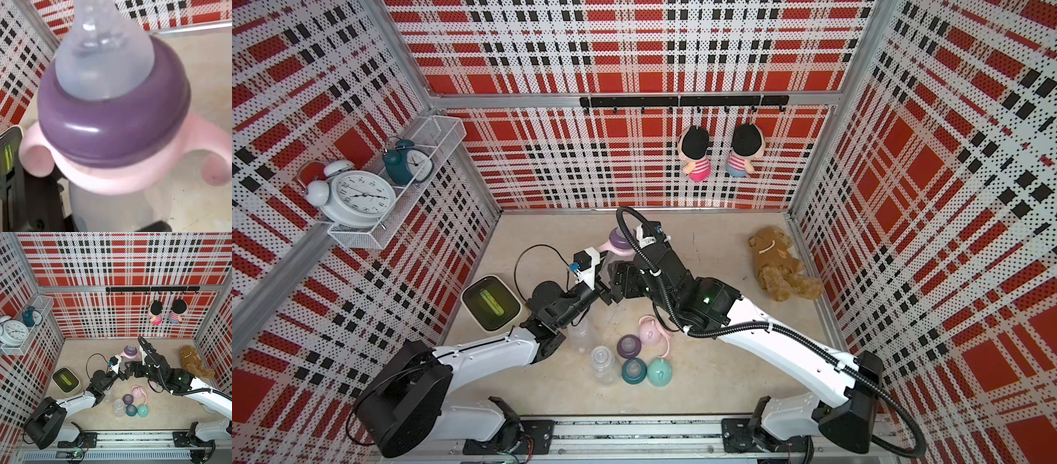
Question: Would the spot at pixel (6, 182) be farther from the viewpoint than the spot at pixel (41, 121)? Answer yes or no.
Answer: yes

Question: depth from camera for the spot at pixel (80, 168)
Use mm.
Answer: 87 millimeters

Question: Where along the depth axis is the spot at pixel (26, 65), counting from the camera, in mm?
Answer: 762 millimeters

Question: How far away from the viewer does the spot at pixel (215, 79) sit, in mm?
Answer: 488 millimeters

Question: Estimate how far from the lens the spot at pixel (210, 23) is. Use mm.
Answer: 605 millimeters

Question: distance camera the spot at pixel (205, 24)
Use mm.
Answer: 609 millimeters

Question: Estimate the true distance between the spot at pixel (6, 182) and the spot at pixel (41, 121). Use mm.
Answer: 109 millimeters

